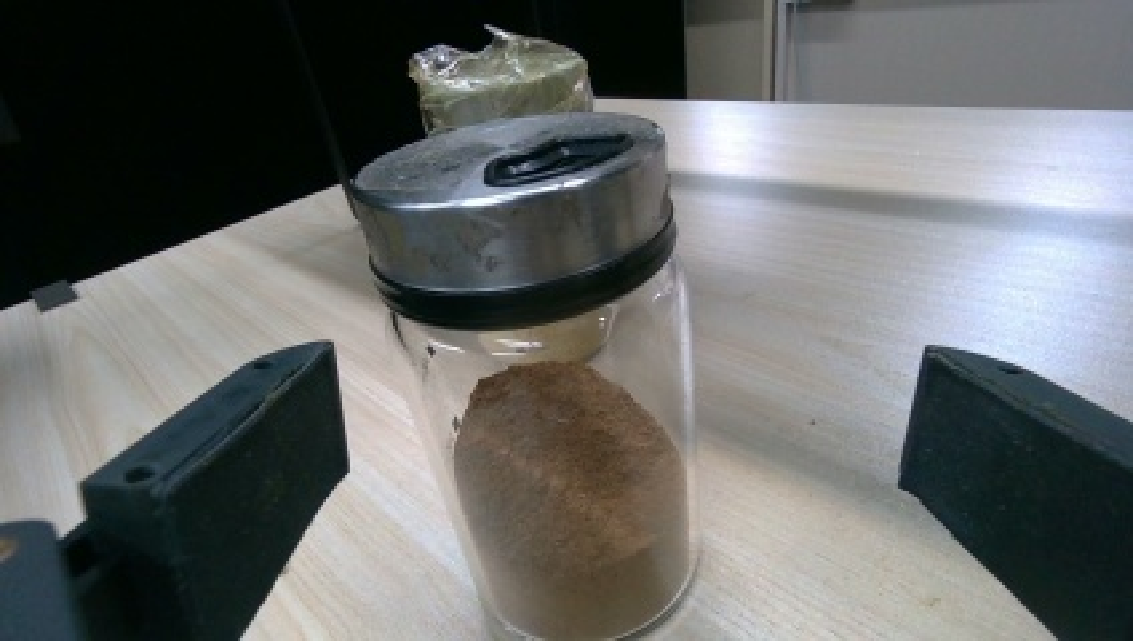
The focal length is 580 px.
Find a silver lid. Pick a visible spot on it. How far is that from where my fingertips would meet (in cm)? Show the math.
Where the fingertips would meet: pixel (611, 354), depth ≈ 11.2 cm
Silver lid: pixel (514, 201), depth ≈ 8.0 cm
Forward = object depth − fingertip depth = 8.0 − 11.2 = -3.2 cm
Right of the fingertips ≈ -1.6 cm
Down from the fingertips ≈ -2.3 cm
Total distance = √(forward² + right² + down²) = √((-3.2)² + (-1.6)² + (-2.3)²) = 4.3 cm
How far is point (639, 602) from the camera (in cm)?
13.0
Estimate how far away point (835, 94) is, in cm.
157.3
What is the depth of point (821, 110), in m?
0.482
